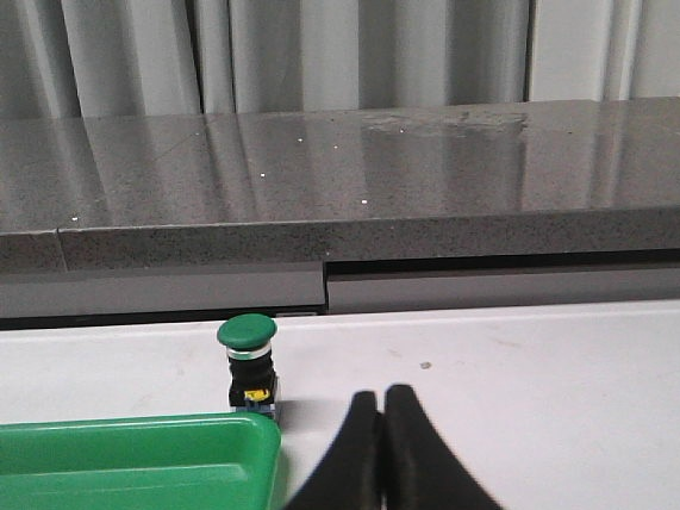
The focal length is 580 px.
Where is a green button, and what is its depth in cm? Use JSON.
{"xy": [244, 333], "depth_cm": 38.1}
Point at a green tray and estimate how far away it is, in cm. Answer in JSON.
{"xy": [155, 493], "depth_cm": 36.0}
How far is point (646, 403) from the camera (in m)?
0.425
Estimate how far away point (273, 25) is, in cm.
106.1
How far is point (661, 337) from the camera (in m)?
0.505
